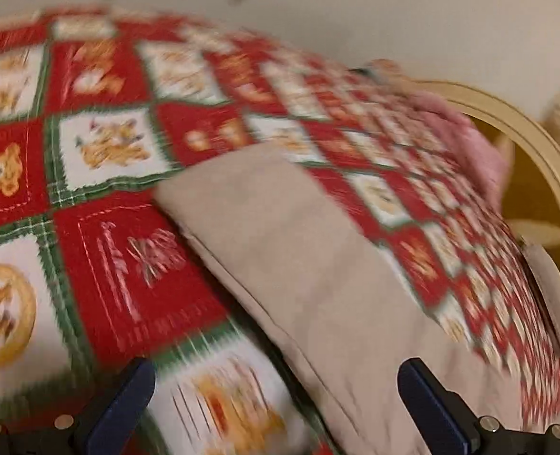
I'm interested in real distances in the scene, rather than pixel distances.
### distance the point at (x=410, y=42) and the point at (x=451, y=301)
approx. 1766 mm

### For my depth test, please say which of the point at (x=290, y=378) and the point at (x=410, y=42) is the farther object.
the point at (x=410, y=42)

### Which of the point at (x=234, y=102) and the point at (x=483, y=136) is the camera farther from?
the point at (x=483, y=136)

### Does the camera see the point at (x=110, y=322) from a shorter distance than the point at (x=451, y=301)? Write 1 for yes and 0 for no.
1

